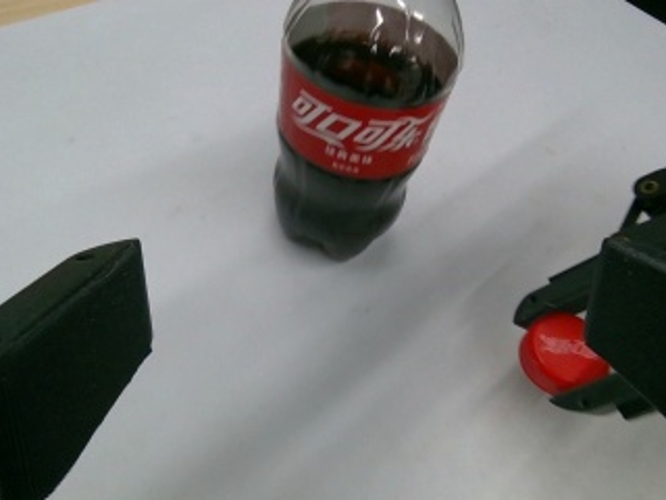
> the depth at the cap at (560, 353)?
Measured from the camera, the cap at (560, 353) is 6.4 inches away.
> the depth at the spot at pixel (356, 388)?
Measured from the camera, the spot at pixel (356, 388) is 7.5 inches away.
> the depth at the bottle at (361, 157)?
Measured from the camera, the bottle at (361, 157) is 6.2 inches away.
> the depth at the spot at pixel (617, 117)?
Measured from the camera, the spot at pixel (617, 117) is 12.6 inches away.
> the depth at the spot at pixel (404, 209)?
Measured from the camera, the spot at pixel (404, 209) is 9.7 inches away.
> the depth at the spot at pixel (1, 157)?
Measured from the camera, the spot at pixel (1, 157) is 8.9 inches away.
